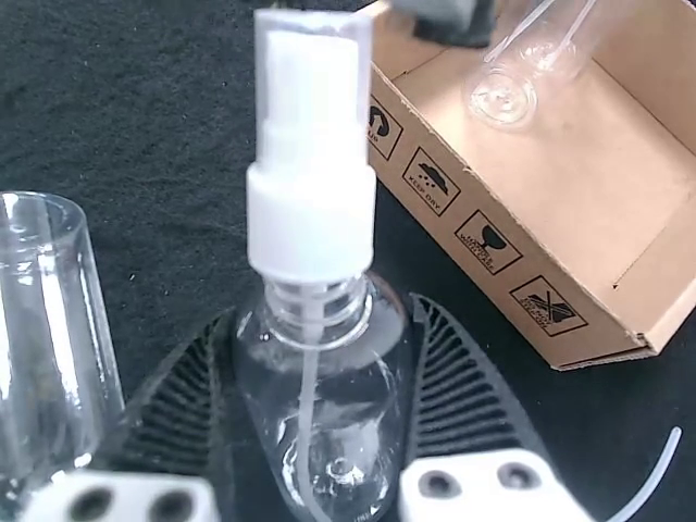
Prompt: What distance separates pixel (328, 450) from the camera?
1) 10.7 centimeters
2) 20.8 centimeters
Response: 1) 10.7 centimeters

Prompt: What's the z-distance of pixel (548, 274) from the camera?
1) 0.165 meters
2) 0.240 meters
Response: 1) 0.165 meters

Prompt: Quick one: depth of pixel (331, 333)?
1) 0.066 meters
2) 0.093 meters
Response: 2) 0.093 meters

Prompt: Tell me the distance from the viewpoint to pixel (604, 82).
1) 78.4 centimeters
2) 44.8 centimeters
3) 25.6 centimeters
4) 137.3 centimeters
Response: 3) 25.6 centimeters

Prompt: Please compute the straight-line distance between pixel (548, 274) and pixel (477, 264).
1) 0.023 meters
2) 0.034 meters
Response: 2) 0.034 meters

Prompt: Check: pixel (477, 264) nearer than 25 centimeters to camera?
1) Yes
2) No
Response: 1) Yes

